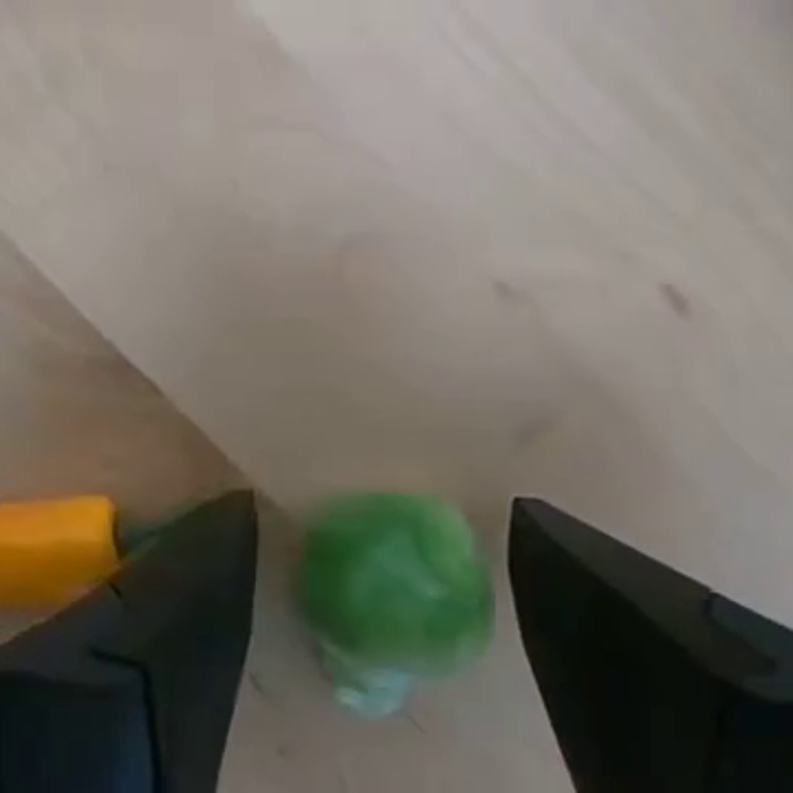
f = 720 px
Tell the distance of the fingers tips to the orange pepper. Report lengths in centimetres. Round it. Answer in a sentence.
=> The distance from the fingertips to the orange pepper is 5cm.
